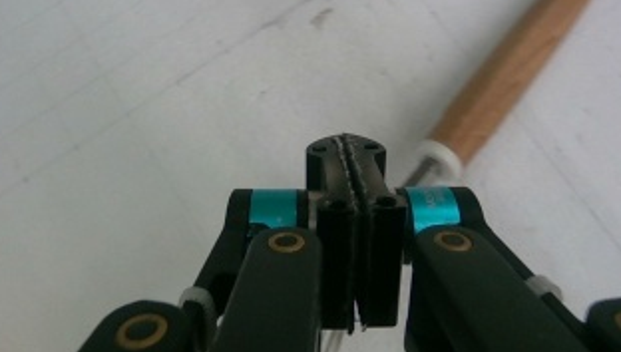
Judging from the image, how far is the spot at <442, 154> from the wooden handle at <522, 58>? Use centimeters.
4.9 centimeters.
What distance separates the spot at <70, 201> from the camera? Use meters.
0.167 meters.
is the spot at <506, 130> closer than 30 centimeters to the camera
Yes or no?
Yes.
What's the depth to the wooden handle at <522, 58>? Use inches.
6.2 inches.
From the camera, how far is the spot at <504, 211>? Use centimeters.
16.7 centimeters.
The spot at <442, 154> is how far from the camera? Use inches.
5.8 inches.
